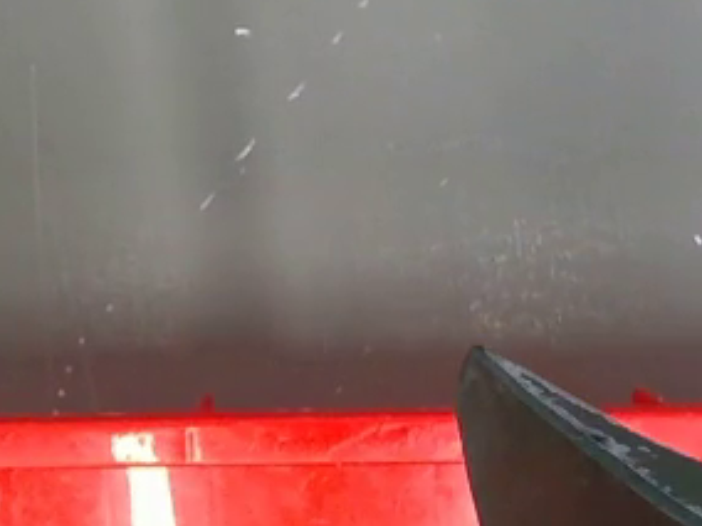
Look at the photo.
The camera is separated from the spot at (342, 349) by 35.0 centimeters.
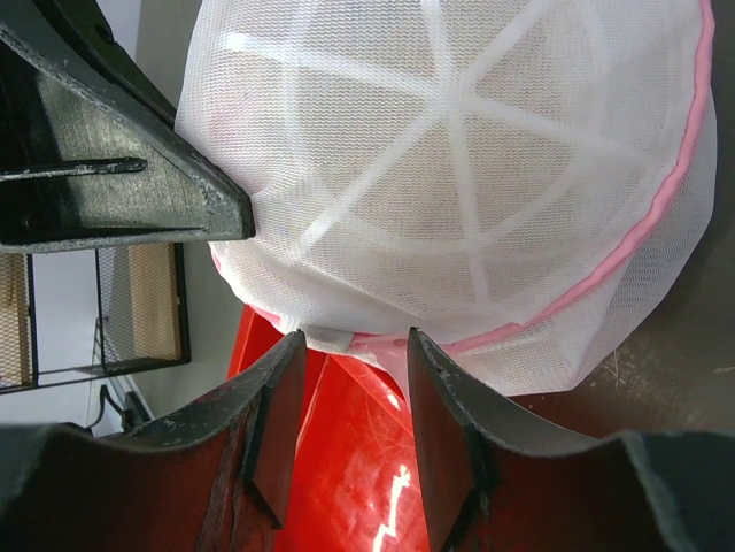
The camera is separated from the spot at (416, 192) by 13.1 centimeters.
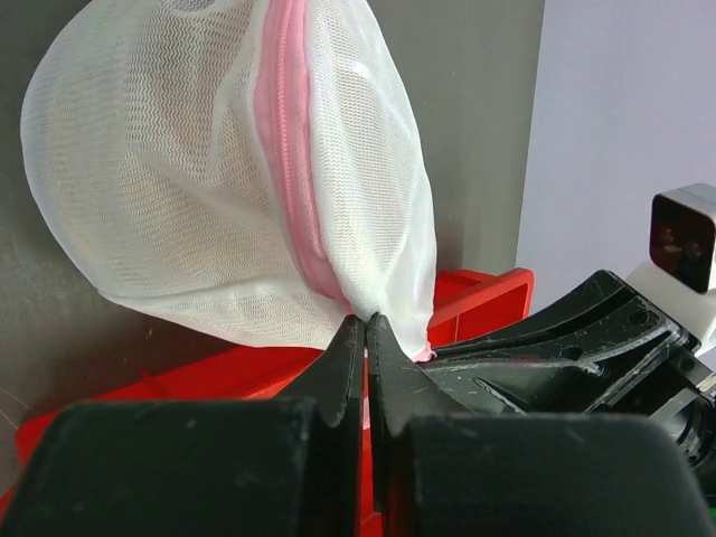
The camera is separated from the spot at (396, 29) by 33.0 centimeters.
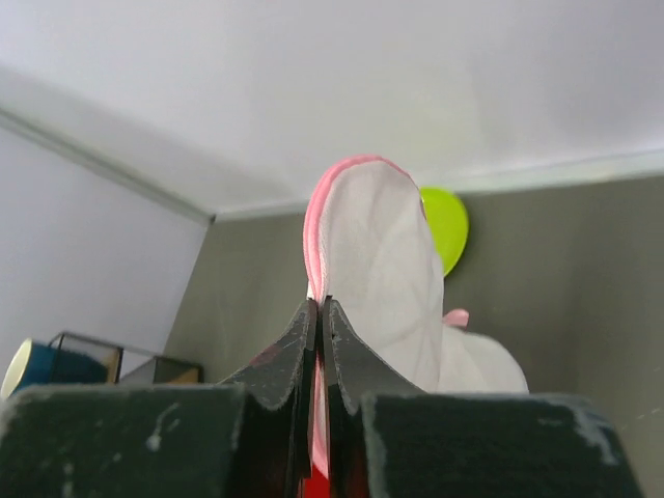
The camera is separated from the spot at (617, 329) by 35.7 centimeters.
